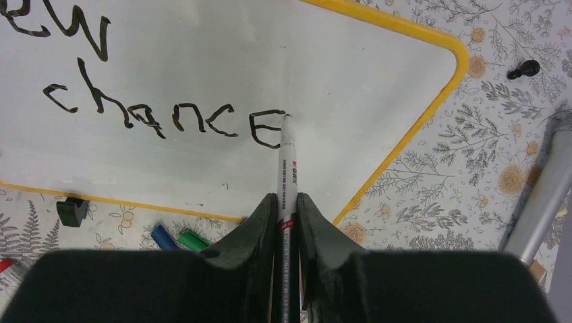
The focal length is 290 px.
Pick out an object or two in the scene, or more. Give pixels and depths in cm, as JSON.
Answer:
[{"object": "slim white marker", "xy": [286, 168], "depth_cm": 14.7}]

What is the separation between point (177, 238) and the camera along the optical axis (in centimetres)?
29.1

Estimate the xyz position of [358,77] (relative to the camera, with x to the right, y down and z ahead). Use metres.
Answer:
(0.038, -0.048, 0.160)

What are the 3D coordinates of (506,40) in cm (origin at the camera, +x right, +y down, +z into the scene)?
(28.2, -16.2, 37.4)

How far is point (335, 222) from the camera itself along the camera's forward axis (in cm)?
28.6

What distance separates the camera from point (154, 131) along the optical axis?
7.55 inches

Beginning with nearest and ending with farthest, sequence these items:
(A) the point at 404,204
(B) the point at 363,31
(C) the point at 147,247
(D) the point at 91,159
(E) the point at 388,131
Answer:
(B) the point at 363,31 < (E) the point at 388,131 < (D) the point at 91,159 < (C) the point at 147,247 < (A) the point at 404,204

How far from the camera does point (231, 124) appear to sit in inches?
7.37

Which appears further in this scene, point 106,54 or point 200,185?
point 200,185

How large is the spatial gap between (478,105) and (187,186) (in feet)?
1.194

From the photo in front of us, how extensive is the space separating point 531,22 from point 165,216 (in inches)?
20.23

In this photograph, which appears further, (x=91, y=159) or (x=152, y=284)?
(x=91, y=159)

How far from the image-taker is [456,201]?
371 mm

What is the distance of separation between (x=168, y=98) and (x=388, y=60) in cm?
12.6

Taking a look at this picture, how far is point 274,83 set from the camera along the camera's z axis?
0.164 metres

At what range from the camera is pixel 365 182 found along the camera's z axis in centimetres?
23.6

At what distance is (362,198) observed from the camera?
1.110 ft

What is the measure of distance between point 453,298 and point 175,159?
211 millimetres
